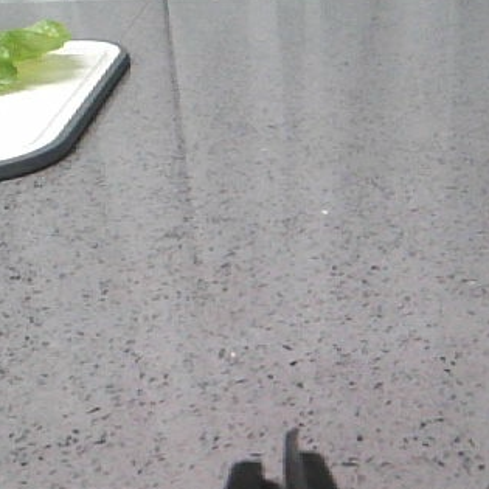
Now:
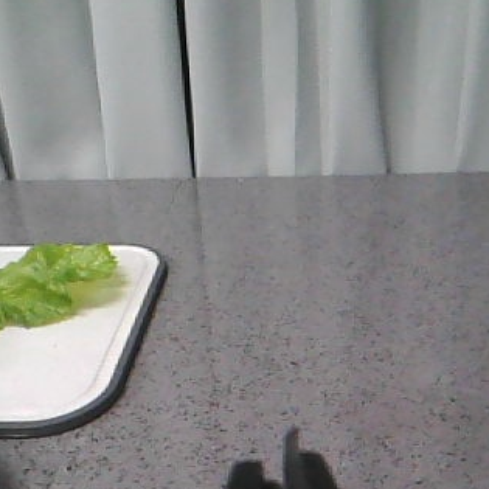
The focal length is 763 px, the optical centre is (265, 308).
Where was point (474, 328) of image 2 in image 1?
[475, 97]
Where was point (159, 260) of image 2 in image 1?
[120, 50]
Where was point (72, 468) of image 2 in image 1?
[10, 207]
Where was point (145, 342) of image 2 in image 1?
[102, 114]
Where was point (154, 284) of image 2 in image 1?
[114, 67]
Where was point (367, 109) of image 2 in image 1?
out of view
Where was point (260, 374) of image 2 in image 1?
[232, 136]
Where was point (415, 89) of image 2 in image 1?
out of view
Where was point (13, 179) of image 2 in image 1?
out of view
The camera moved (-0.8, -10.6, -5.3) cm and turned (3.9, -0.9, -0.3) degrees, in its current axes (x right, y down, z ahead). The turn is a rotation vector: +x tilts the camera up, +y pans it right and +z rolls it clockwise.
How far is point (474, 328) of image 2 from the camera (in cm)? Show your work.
Same point in image 1: (475, 97)
Lens distortion: small
With the camera's turn undone = (475, 97) rotated by (-3.9, 0.9, 0.3) degrees = (485, 152)
Disparity in y = 152 - 328 = -176 px
Pixels from centre = 152 - 308 = -156 px
Depth = (focal length × move down - pixels from centre × move ahead) / disparity = (763 × (-10.6) - (-156) × (-5.3)) / (-176) = (-8087.8 - 826.8) / (-176) = -8914.6 / (-176) = 50.7 cm
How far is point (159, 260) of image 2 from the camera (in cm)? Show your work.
Same point in image 1: (120, 50)
Lens distortion: small
With the camera's turn undone = (120, 50) rotated by (-3.9, 0.9, 0.3) degrees = (136, 107)
Disparity in y = 107 - 260 = -153 px
Pixels from centre = 107 - 308 = -201 px
Depth = (focal length × move down - pixels from centre × move ahead) / disparity = (763 × (-10.6) - (-201) × (-5.3)) / (-153) = (-8087.8 - 1065.3) / (-153) = -9153.1 / (-153) = 59.8 cm
